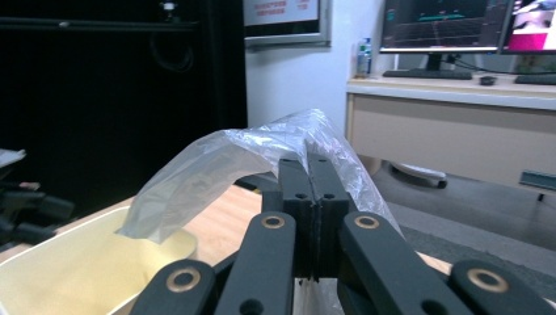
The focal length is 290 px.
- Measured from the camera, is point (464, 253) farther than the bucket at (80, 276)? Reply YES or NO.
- YES.
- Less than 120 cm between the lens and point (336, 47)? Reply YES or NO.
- NO.
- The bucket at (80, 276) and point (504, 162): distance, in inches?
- I'd say 58.3 in.
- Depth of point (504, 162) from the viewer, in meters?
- Looks like 1.200 m.
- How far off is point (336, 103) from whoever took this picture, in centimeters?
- Somewhere near 156.5 cm.
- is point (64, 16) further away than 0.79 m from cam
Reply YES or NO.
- YES.
